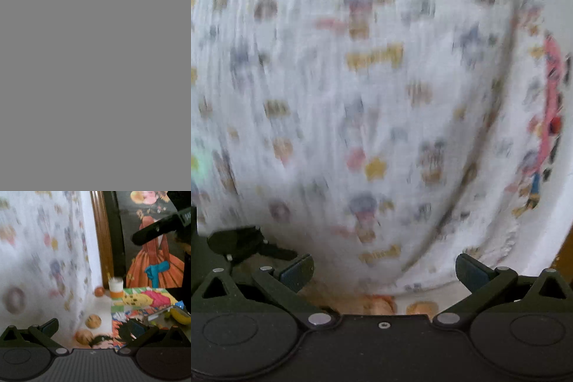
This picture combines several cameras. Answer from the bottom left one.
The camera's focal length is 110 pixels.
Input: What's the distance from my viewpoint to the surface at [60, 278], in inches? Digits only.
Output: 10
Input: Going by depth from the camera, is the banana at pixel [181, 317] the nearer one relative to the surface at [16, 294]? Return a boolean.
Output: false
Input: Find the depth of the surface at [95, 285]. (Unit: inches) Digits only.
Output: 28
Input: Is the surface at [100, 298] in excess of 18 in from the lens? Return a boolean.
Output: true
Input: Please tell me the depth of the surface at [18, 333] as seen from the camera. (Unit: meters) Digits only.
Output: 0.07
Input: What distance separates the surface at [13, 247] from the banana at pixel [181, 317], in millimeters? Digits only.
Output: 512
